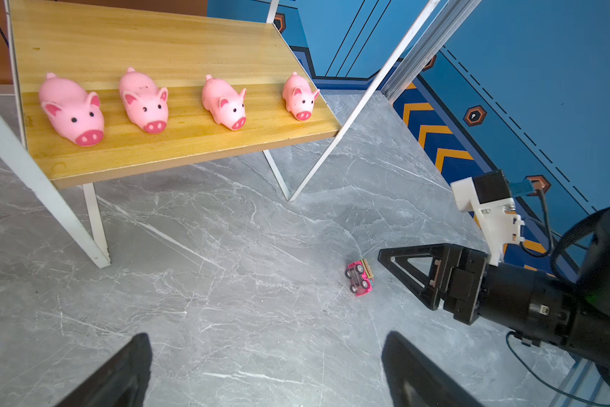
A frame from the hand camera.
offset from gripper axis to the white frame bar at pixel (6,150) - Left 139 mm; up 57 mm
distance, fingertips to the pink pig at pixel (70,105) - 187 mm
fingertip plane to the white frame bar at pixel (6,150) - 67 mm
